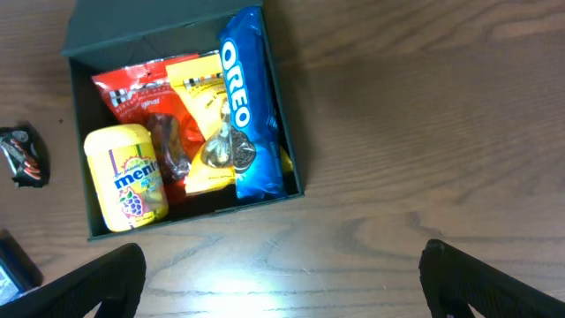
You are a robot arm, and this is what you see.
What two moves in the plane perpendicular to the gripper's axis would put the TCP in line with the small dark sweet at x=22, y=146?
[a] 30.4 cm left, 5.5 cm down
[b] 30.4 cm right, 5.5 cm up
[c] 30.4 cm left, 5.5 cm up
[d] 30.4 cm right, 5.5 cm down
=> a
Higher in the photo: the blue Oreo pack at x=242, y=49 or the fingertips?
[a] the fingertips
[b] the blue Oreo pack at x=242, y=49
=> b
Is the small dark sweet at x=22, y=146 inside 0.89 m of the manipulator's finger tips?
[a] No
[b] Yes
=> b
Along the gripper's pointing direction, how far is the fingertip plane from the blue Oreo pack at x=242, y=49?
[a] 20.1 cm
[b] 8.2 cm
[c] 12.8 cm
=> a
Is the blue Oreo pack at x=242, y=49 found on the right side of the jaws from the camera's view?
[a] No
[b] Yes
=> a
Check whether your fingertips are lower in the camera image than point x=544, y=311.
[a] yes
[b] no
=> b
